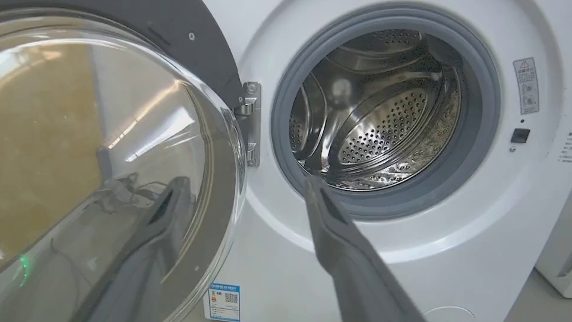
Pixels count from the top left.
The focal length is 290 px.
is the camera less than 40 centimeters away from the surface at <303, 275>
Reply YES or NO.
NO
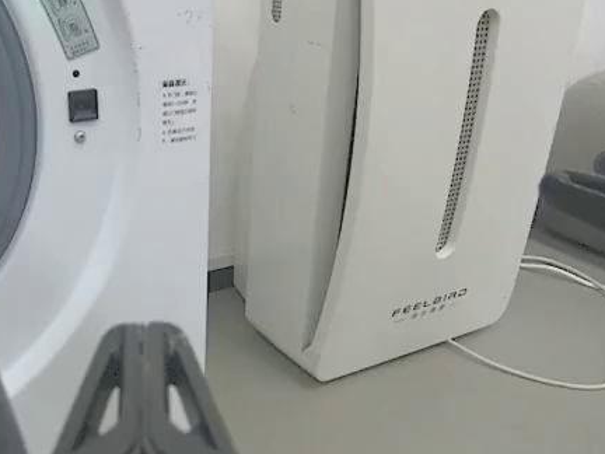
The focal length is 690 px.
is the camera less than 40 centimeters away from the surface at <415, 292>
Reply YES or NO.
NO
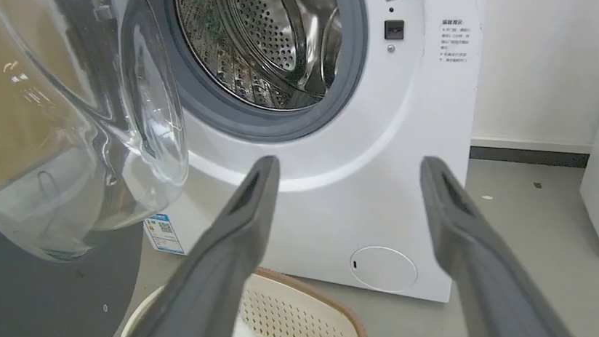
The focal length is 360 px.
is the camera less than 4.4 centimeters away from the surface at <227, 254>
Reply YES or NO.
NO
